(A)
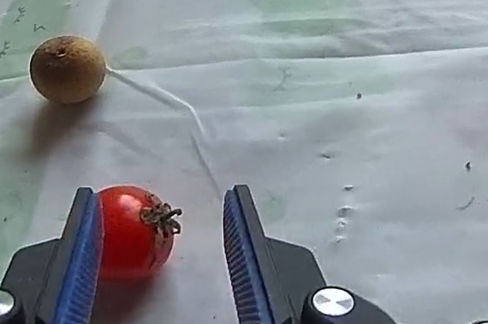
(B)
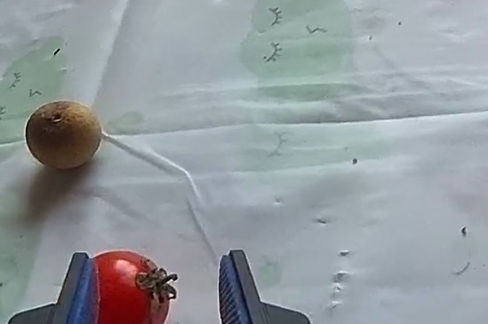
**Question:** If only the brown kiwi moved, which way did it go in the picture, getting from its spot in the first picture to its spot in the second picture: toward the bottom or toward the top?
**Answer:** toward the bottom

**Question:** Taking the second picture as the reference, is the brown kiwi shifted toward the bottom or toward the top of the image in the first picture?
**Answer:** toward the top

